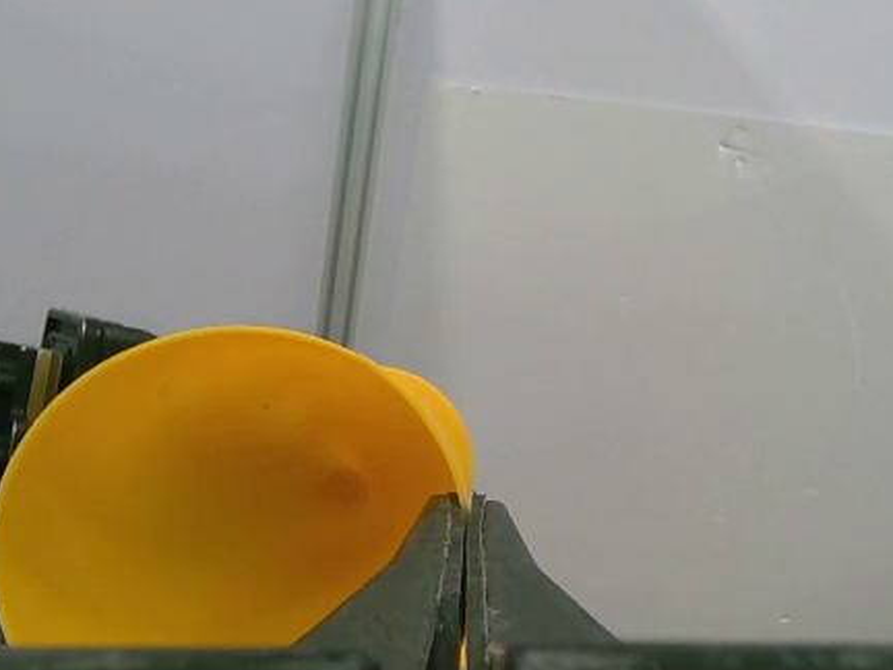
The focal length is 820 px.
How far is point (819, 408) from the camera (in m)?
0.575
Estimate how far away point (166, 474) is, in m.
0.162
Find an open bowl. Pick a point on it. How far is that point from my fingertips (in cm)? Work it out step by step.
Where the fingertips would meet: at (464, 516), depth ≈ 14.9 cm
Open bowl: at (209, 501), depth ≈ 17.0 cm
Forward = object depth - fingertip depth = 17.0 - 14.9 = 2.1 cm
Right of the fingertips ≈ -5.4 cm
Down from the fingertips ≈ 0.0 cm
Total distance = √(forward² + right² + down²) = √(2.1² + (-5.4)² + 0.0²) = 5.8 cm
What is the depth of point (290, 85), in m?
0.726
